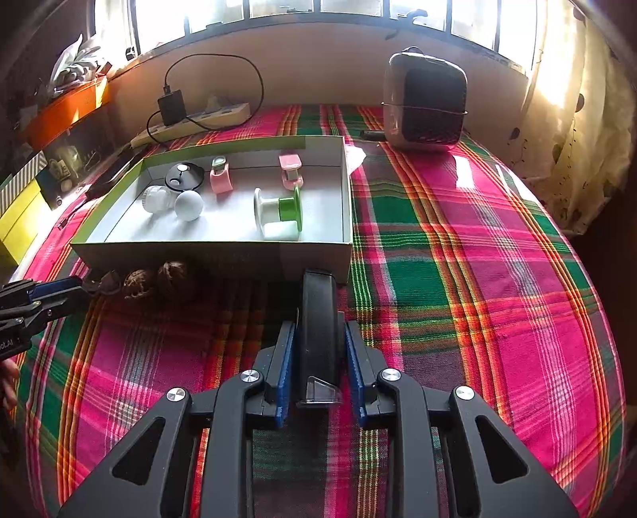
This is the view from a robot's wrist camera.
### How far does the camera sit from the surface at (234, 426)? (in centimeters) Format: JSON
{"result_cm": 5.5}

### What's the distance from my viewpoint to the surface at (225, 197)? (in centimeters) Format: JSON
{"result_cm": 21.0}

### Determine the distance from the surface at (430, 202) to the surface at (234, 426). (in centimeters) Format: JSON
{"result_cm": 22.4}

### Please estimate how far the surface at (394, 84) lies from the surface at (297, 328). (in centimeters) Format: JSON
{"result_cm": 28.0}

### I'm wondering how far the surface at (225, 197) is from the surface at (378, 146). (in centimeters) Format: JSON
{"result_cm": 20.2}

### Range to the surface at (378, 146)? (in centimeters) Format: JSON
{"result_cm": 28.5}

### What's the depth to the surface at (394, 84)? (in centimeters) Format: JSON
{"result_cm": 21.6}

